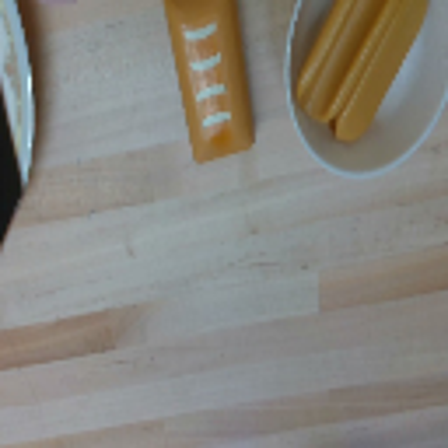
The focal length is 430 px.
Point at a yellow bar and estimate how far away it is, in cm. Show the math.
Position in the image: (211, 75)
Opposite edges: (180, 81), (246, 70)
Size in the image = sqrt((246 - 180)^2 + (81 - 70)^2) = 67 px
Real size ≈ 4.6 cm
Depth = focal length * real size / size in the image = 430 * 4.6 / 67 = 29.5 cm
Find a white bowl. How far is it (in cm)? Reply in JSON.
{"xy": [407, 110], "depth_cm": 31.4}
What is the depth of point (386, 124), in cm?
31.9
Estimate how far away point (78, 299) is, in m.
0.370
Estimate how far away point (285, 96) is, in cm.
31.9
